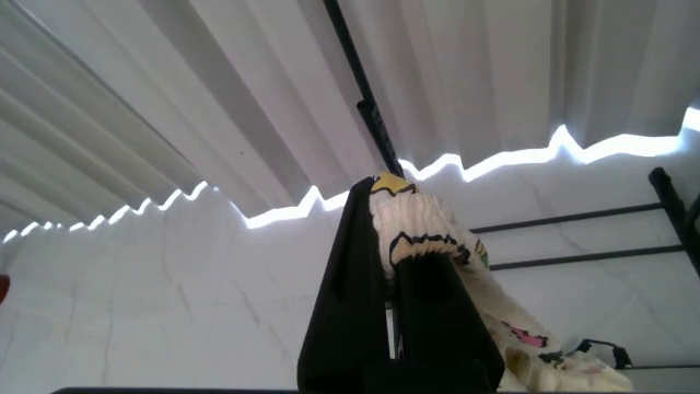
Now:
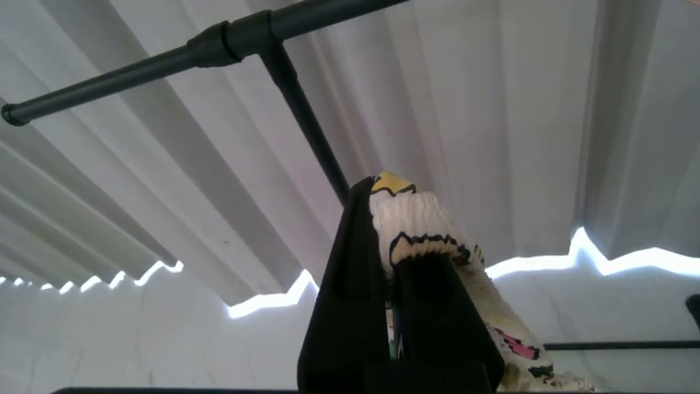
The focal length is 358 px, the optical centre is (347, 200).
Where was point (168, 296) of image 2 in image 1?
[190, 220]
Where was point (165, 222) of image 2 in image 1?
[187, 135]
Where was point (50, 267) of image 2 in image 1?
[80, 202]
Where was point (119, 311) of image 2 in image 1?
[146, 237]
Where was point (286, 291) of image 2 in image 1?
[297, 204]
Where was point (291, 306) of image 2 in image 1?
[302, 219]
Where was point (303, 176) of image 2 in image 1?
[308, 81]
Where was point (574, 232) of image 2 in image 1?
[554, 128]
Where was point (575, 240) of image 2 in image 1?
[555, 135]
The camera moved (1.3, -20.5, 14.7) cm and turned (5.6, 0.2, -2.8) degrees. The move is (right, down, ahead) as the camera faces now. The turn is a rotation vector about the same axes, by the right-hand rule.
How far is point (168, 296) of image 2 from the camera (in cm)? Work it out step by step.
Match in image 1: (190, 220)
Lens distortion: small
Corrected for the turn = (190, 220) rotated by (-5.6, -0.2, 2.8) degrees = (185, 248)
Parallax in y = 248 − 296 = -48 px
Pixels from centre = 248 − 200 = 48 px
Depth = (focal length × move down − pixels from centre × move ahead) ÷ parallax = (358 × (-20.5) − 48 × 14.7) ÷ (-48) = (-7339 − 705.6) ÷ (-48) = -8044.6 ÷ (-48) = 167.6 cm
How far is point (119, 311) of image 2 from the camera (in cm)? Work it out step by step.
Match in image 1: (146, 237)
Lens distortion: small
Corrected for the turn = (146, 237) rotated by (-5.6, -0.2, 2.8) degrees = (139, 263)
Parallax in y = 263 − 311 = -48 px
Pixels from centre = 263 − 200 = 63 px
Depth = (focal length × move down − pixels from centre × move ahead) ÷ parallax = (358 × (-20.5) − 63 × 14.7) ÷ (-48) = (-7339 − 926.1) ÷ (-48) = -8265.1 ÷ (-48) = 172.2 cm
